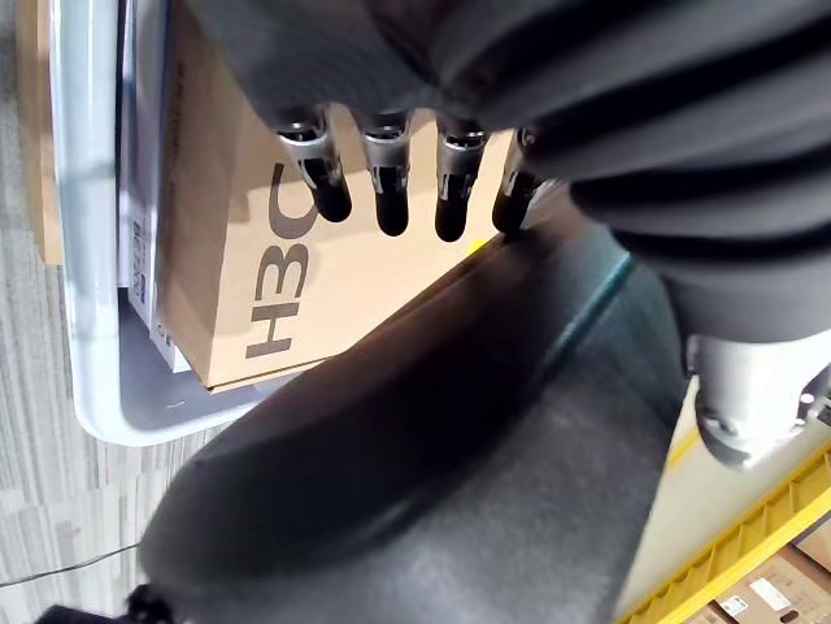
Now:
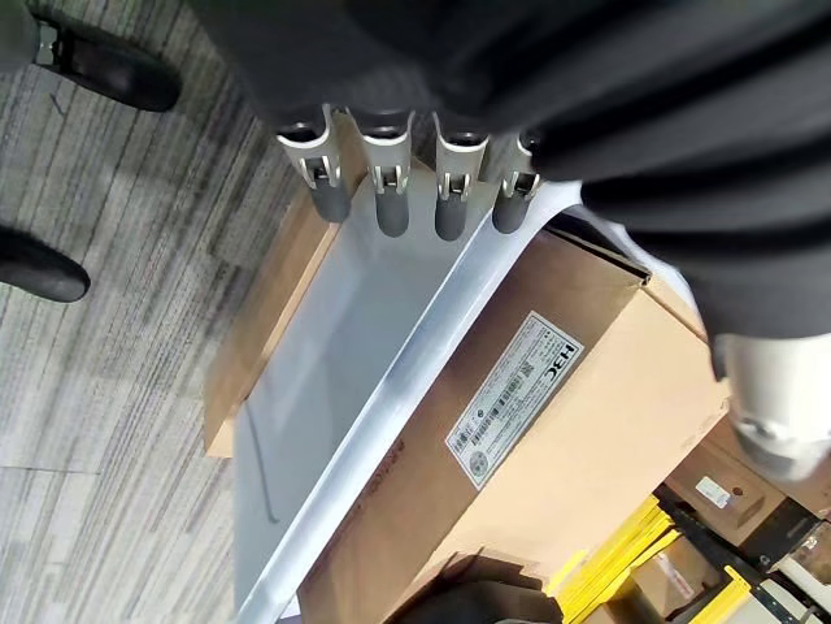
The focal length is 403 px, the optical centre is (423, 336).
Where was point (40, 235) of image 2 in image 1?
out of view
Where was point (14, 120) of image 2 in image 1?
out of view
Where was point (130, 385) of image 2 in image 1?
out of view
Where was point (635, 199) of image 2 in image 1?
on the gripper
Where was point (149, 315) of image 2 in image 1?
out of view
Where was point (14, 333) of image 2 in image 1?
out of view
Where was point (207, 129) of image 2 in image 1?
out of view
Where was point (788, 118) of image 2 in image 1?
on the gripper
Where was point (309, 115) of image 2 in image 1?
on the gripper
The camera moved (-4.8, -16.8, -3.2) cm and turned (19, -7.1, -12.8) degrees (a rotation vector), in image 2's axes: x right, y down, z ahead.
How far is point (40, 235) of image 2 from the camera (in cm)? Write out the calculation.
Same point in image 1: out of view, so can't triangulate
Depth by eye ≈ 49.1 cm
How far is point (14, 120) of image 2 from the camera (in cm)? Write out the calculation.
Same point in image 1: out of view, so can't triangulate
Depth by eye ≈ 42.8 cm
